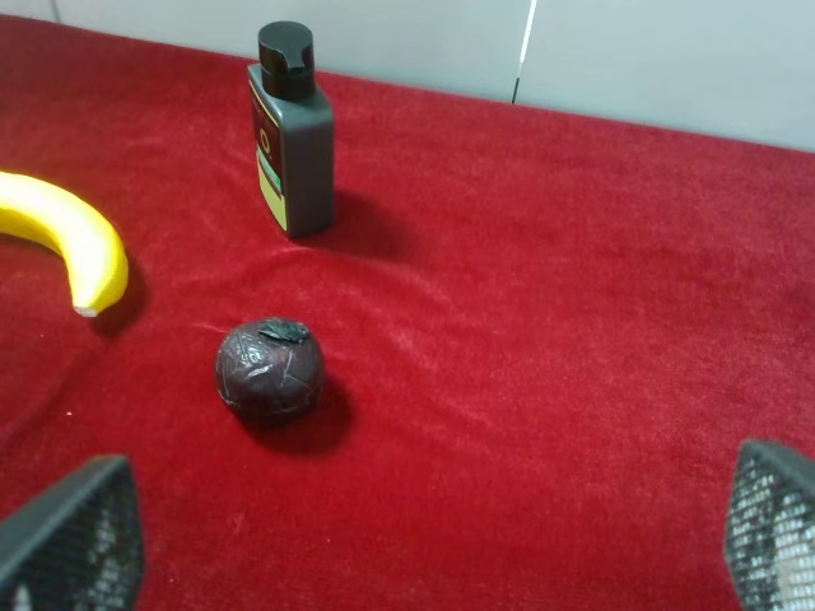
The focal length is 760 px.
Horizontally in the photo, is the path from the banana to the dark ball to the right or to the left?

right

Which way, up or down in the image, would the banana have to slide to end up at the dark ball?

down

